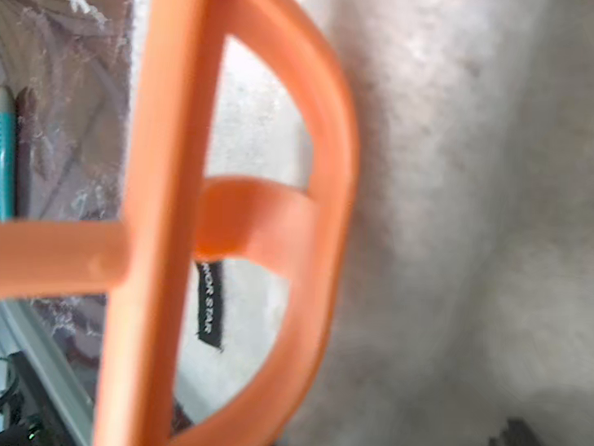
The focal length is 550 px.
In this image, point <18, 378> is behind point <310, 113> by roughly 43.4 cm.
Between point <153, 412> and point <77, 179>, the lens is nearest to point <153, 412>.
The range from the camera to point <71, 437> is 43.6 cm.
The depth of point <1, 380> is 54.2 cm.
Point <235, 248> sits 8.1 cm from the camera.
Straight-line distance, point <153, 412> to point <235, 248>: 2.2 cm.
